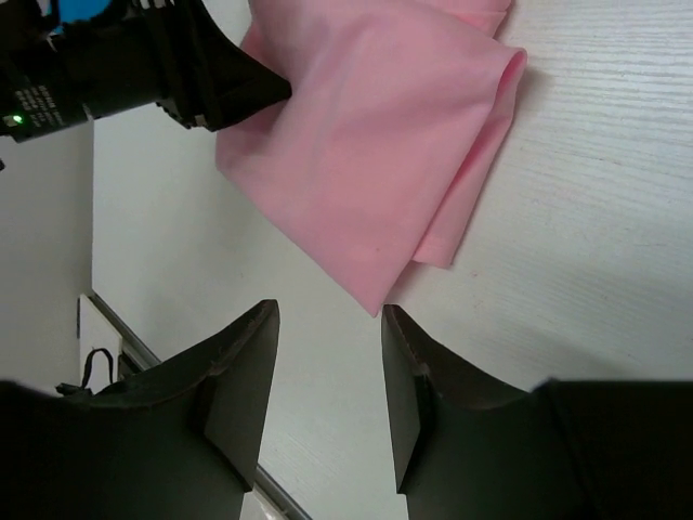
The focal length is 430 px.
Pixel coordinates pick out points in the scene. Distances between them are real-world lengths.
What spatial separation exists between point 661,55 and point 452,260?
154 mm

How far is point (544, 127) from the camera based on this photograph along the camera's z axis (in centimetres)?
24.4

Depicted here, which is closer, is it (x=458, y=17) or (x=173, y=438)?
(x=173, y=438)

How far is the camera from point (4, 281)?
2.435 ft

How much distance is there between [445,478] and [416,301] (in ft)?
0.818

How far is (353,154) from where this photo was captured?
1.020 feet

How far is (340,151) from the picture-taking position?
317 millimetres

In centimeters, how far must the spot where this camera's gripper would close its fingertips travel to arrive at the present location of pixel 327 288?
22.5

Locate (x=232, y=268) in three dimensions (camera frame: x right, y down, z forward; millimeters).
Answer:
(-127, 2, 471)

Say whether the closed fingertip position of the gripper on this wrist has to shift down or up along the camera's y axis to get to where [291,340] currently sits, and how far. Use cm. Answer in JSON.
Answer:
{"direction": "down", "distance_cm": 5.6}

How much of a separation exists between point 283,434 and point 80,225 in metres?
0.609

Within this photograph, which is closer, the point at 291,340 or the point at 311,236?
the point at 311,236

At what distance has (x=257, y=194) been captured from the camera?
395 millimetres

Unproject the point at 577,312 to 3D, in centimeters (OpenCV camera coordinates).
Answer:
(13.3, 2.6, 24.2)

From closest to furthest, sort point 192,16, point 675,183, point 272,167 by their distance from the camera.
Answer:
point 675,183, point 192,16, point 272,167

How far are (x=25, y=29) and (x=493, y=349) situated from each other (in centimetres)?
35.6

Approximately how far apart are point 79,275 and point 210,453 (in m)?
0.895

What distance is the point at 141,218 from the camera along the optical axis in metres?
0.618

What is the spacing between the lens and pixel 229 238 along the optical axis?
0.470 metres

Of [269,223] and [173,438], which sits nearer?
[173,438]

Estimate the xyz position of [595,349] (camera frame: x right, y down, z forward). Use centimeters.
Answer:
(14.0, 4.7, 23.7)

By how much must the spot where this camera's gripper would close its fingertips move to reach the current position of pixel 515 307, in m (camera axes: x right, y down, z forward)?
(0.112, 0.009, 0.116)

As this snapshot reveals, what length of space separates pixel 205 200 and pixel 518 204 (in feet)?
1.186

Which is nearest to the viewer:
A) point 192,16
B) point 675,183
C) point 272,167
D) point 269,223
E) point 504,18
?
point 675,183

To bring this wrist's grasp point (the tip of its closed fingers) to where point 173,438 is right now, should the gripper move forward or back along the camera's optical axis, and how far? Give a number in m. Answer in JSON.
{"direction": "back", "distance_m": 0.088}

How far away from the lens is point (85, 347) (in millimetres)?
846

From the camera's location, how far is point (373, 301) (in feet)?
1.039
